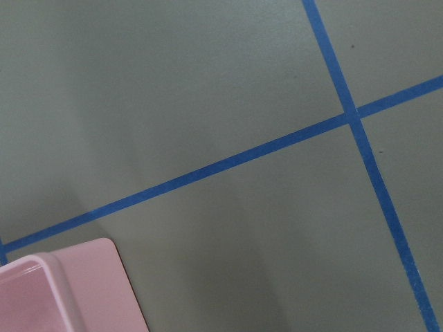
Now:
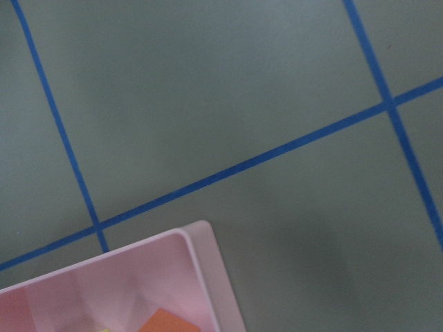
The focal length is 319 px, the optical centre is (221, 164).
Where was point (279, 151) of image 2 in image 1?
[219, 169]
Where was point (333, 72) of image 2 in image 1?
[286, 74]
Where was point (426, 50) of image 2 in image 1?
[397, 50]
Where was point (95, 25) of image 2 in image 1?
out of view
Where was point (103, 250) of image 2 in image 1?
out of view
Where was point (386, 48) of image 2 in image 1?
[349, 47]
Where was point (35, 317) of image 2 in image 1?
out of view
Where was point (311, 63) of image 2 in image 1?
[259, 63]
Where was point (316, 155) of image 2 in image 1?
[263, 176]
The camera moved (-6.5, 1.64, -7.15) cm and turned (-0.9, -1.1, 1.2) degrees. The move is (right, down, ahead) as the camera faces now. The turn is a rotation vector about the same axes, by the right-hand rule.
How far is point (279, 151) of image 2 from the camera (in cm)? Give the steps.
Match in image 1: (219, 169)
Lens distortion: small
Without the rotation = (219, 169) rotated by (0.9, 1.1, -1.2) degrees = (225, 164)
Disparity in x = 225 - 279 = -54 px
Pixels from centre = 225 - 221 = 4 px
Depth = (focal length · move right - pixels from centre · move ahead) / disparity = (319 · (-6.5) - 4 · (-7.15)) / (-54) = (-2073.5 - (-28.6)) / (-54) = -2044.9 / (-54) = 37.9 cm
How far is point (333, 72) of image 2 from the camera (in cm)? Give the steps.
Match in image 1: (286, 74)
Lens distortion: small
Without the rotation = (286, 74) rotated by (0.9, 1.1, -1.2) degrees = (291, 67)
Disparity in x = 291 - 333 = -42 px
Pixels from centre = 291 - 221 = 70 px
Depth = (focal length · move right - pixels from centre · move ahead) / disparity = (319 · (-6.5) - 70 · (-7.15)) / (-42) = (-2073.5 - (-500.5)) / (-42) = -1573 / (-42) = 37.5 cm
